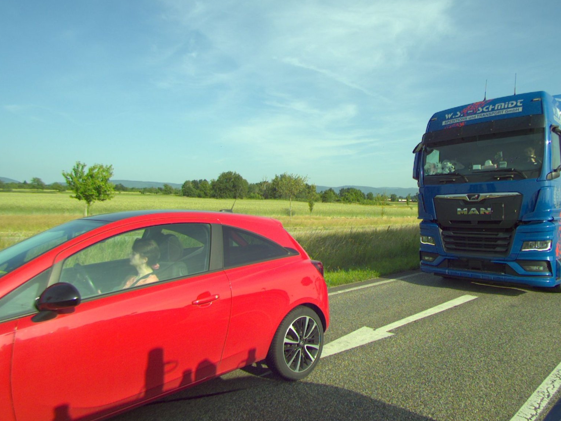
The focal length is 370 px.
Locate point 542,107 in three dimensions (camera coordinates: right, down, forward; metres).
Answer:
(4.61, -1.75, 6.35)

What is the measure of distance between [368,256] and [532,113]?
6325mm

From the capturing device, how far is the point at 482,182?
268 inches

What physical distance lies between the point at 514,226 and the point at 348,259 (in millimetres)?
4954

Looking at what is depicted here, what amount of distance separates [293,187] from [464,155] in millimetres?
24566

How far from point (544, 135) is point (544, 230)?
5.26 feet

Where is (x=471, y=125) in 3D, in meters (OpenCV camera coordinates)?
(3.76, -1.61, 7.13)

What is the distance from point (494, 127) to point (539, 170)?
107 centimetres

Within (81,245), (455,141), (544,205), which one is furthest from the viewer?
(455,141)

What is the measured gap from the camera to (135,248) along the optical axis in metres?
2.80

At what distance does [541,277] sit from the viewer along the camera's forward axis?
617cm

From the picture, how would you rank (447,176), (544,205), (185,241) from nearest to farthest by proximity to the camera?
(185,241)
(544,205)
(447,176)

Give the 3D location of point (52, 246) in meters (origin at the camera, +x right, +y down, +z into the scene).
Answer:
(-1.33, 0.20, 2.15)

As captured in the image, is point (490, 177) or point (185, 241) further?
point (490, 177)

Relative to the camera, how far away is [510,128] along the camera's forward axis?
6.57 meters

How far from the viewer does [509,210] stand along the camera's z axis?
21.1 feet

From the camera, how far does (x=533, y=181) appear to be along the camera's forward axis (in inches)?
245

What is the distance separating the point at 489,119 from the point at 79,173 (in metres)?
25.2

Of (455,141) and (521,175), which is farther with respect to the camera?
(455,141)

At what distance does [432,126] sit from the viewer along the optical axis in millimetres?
7827

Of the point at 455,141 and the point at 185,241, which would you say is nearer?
the point at 185,241

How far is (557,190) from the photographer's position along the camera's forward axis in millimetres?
6354

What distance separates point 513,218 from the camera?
6523 millimetres
